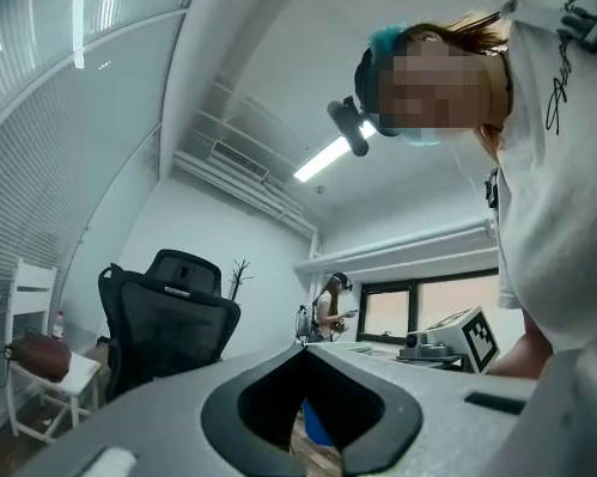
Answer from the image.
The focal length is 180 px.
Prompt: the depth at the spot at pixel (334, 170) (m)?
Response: 2.84 m

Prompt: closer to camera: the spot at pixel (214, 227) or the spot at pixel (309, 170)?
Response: the spot at pixel (309, 170)

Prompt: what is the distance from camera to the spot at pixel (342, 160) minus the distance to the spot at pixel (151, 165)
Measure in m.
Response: 0.90 m

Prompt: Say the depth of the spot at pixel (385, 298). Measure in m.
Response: 2.59 m

